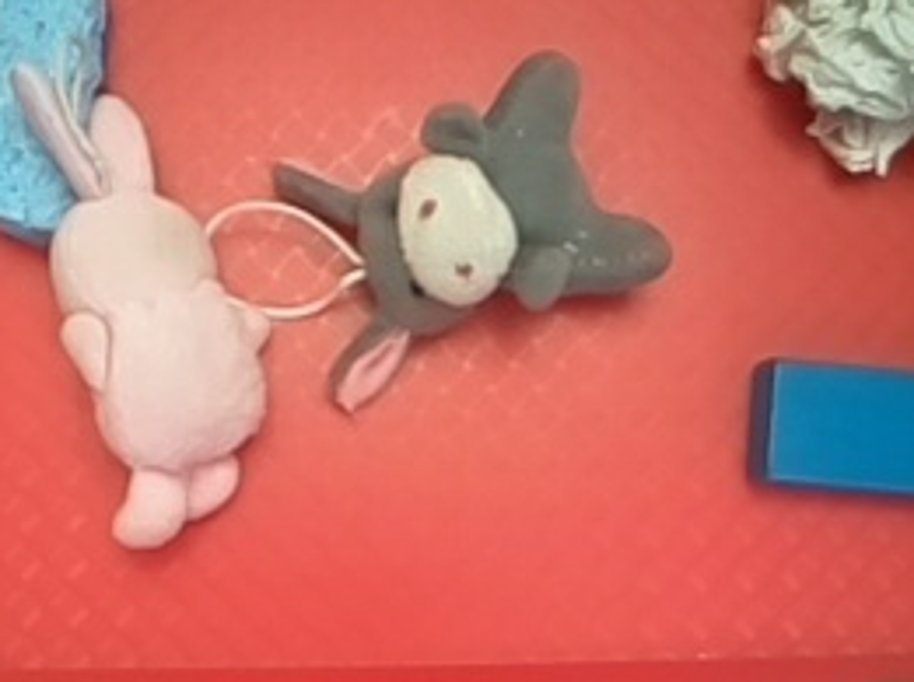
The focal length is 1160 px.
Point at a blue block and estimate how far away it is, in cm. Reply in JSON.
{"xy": [884, 428], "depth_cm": 27.9}
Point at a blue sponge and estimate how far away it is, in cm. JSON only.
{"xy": [47, 75], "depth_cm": 26.8}
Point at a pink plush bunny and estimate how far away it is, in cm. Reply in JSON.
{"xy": [152, 309], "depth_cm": 25.4}
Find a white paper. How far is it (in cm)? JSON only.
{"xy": [884, 33], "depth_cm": 25.9}
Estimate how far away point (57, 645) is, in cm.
28.4
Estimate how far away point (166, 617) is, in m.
0.285
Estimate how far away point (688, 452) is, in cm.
29.0
